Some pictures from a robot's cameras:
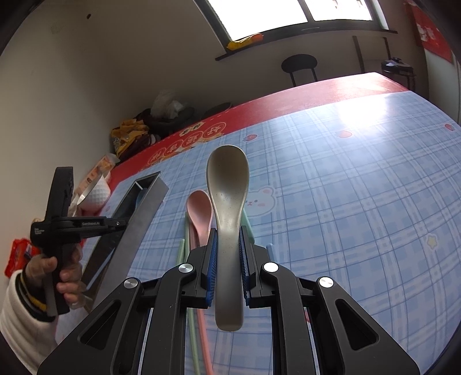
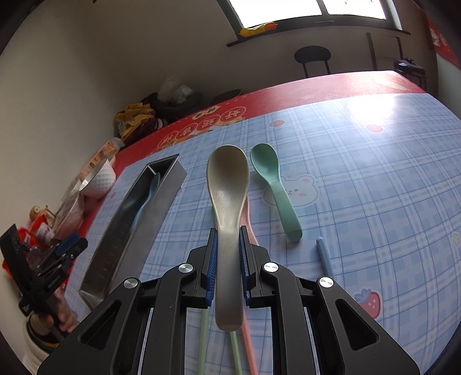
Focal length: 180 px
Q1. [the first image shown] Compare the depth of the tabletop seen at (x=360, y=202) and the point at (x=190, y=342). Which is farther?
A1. The tabletop seen at (x=360, y=202)

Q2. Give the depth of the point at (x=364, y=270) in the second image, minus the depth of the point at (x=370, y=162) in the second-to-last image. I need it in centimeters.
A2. -6.6cm

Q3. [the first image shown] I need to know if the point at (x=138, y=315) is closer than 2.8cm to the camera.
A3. No

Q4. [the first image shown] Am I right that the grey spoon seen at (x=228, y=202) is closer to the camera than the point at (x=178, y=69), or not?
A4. Yes

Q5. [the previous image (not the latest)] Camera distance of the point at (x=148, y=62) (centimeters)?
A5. 97.3cm

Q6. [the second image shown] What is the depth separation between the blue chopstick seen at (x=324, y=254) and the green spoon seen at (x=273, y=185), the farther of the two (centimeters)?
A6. 6.1cm

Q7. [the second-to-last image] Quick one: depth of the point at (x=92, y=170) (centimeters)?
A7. 71.3cm

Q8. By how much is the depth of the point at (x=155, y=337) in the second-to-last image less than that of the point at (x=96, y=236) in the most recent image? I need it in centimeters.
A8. 29.5cm

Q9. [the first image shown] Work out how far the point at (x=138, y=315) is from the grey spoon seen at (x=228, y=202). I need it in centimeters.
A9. 9.9cm

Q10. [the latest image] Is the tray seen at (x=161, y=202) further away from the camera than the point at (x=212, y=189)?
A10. Yes

